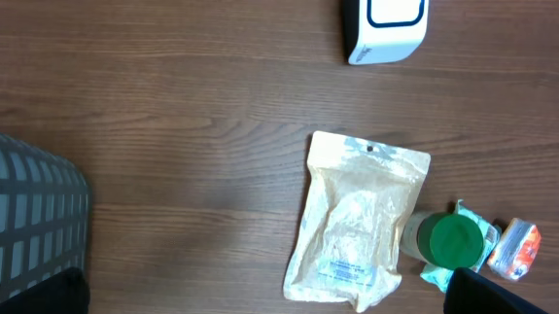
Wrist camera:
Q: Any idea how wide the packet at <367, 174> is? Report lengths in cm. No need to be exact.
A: 13 centimetres
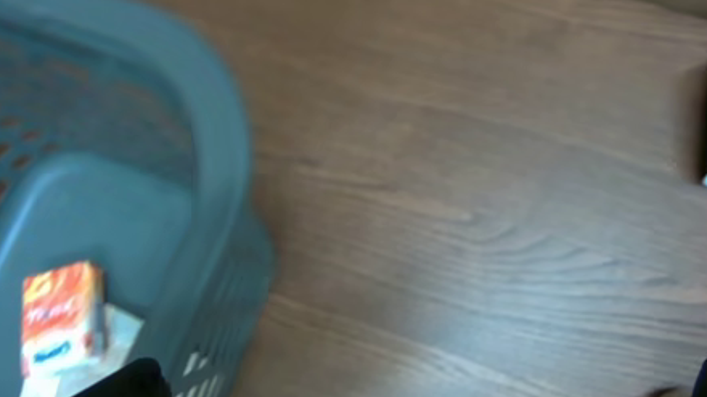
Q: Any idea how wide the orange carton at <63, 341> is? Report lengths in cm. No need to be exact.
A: 6 centimetres
